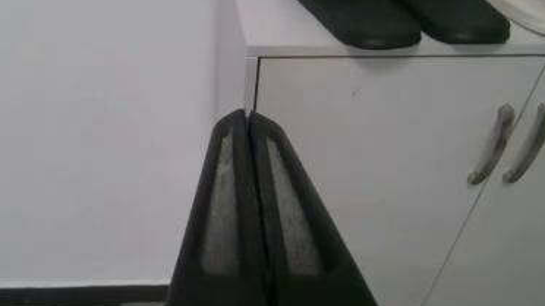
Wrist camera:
From where this photo was taken, how far away is pixel (539, 158)? [centimetres] Answer: 42.0cm
How far back from the lens is pixel (57, 211)? [centimetres] Answer: 66.9cm
From the viewpoint of this shot, is pixel (125, 10) under 100cm away? Answer: Yep
